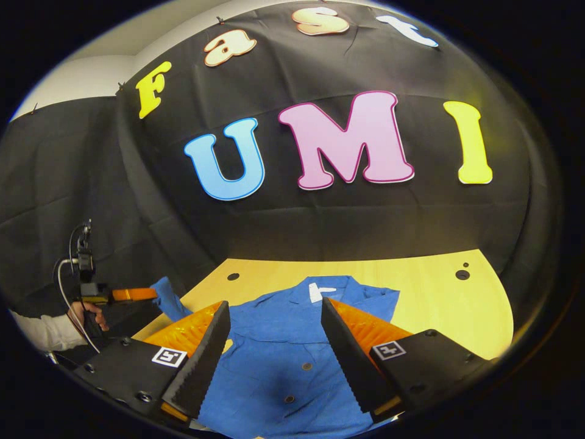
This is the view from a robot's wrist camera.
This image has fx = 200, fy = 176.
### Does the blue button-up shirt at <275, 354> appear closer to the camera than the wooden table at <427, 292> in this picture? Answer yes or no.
yes

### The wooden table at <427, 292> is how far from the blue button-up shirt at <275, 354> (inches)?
The distance is about 17.5 in.

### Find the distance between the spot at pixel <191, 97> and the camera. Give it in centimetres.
Estimated at 53.9 cm.

